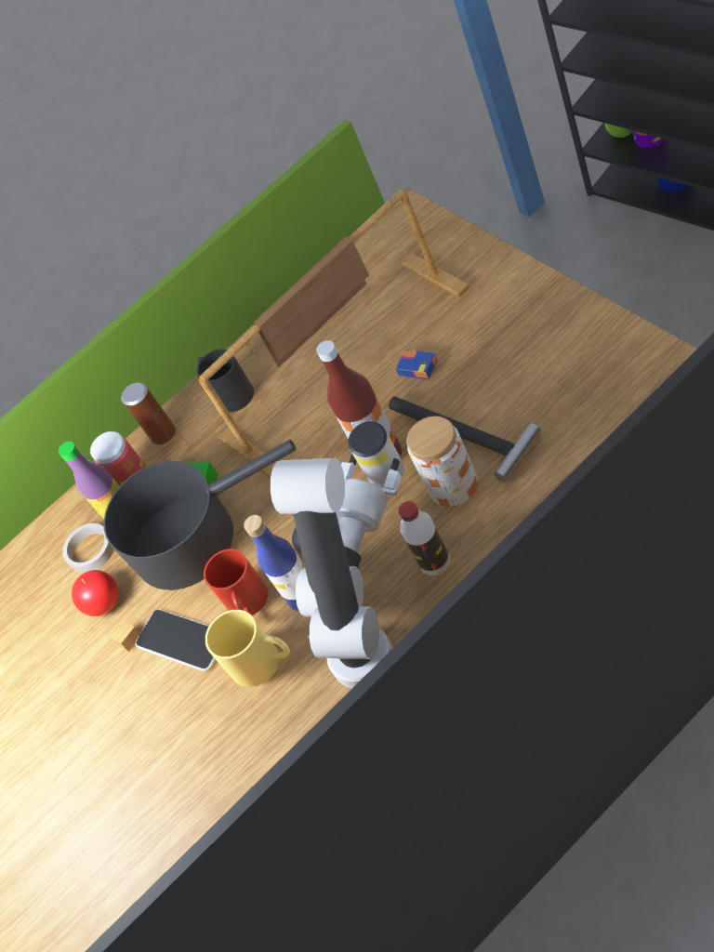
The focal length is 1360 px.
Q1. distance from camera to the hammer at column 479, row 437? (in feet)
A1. around 7.6 ft

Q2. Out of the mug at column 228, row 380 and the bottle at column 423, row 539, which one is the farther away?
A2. the mug

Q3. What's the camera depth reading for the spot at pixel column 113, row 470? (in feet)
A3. around 8.0 ft

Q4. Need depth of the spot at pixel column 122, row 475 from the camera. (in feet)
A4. around 8.1 ft

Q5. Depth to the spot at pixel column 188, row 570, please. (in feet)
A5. around 7.7 ft

